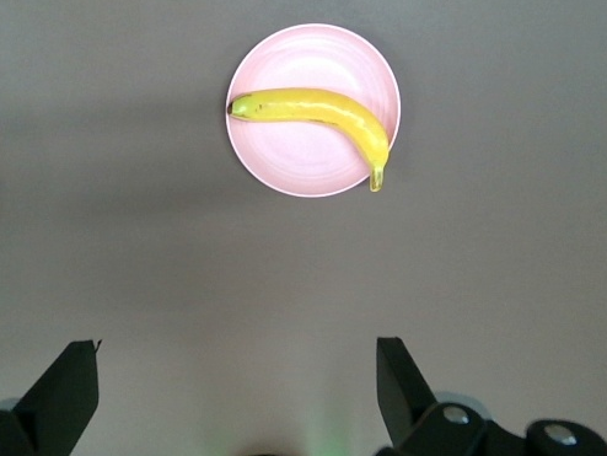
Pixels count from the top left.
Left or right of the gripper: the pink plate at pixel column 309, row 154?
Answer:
Pretty sure it's right.
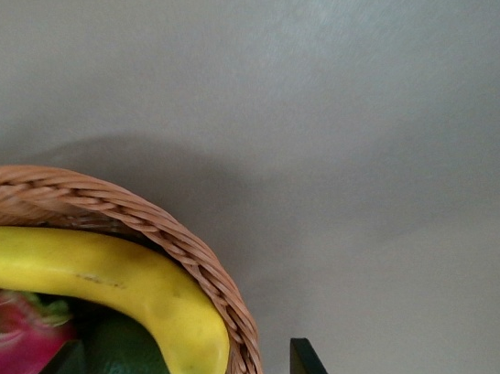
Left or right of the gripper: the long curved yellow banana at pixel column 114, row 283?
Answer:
Pretty sure it's left.
